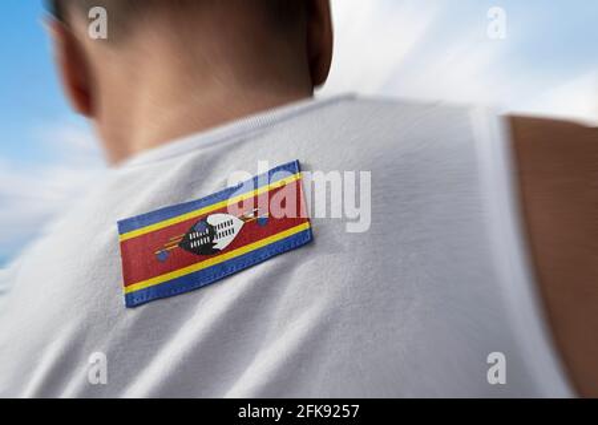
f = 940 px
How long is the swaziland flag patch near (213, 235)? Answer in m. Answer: I make the swaziland flag patch near (213, 235) about 0.108 meters.
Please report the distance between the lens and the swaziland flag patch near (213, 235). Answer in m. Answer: Roughly 0.518 meters.
